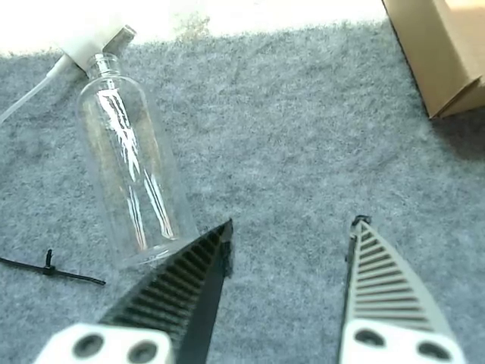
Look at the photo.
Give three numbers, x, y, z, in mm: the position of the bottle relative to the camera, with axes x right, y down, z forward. (-61, -9, 191)
